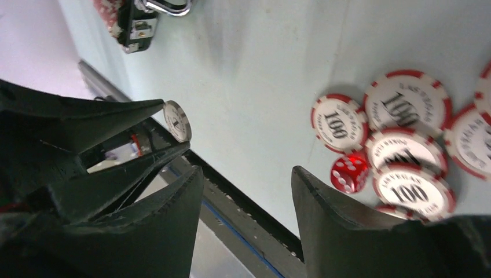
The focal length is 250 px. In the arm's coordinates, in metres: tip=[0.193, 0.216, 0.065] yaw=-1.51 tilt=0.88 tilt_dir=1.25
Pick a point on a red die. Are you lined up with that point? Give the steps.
Red die: pixel (350, 171)
Spot straight below the gripper: (307, 133)
Error right in the image ≈ 0.042 m
Error up in the image ≈ -0.002 m
Image right, in the arm's axes = (cos(yaw), sin(yaw)) = (cos(-1.51), sin(-1.51)) = (0.061, -0.998)
Image up, in the arm's axes = (-sin(yaw), cos(yaw)) = (0.998, 0.061)
Move = error right × image right + error up × image up = 0.042 × (0.061, -0.998) + (-0.002) × (0.998, 0.061) = (0.001, -0.042) m
Goal = tip + move = (0.193, 0.216) + (0.001, -0.042) = (0.194, 0.174) m
Distance to move = √(0.001² + (-0.042)²) = 0.042 m
Lined up (within 0.02 m)? 0.042 ≥ 0.02, so no
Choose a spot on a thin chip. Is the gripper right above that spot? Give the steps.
Thin chip: pixel (338, 116)
Spot straight below the gripper: (307, 133)
Error right in the image ≈ 0.023 m
Error up in the image ≈ 0.026 m
Image right, in the arm's axes = (cos(yaw), sin(yaw)) = (cos(-1.51), sin(-1.51)) = (0.061, -0.998)
Image up, in the arm's axes = (-sin(yaw), cos(yaw)) = (0.998, 0.061)
Move = error right × image right + error up × image up = 0.023 × (0.061, -0.998) + 0.026 × (0.998, 0.061) = (0.027, -0.021) m
Goal = tip + move = (0.193, 0.216) + (0.027, -0.021) = (0.220, 0.195) m
Distance to move = √(0.027² + (-0.021)²) = 0.034 m
Lined up (within 0.02 m)? 0.034 ≥ 0.02, so no
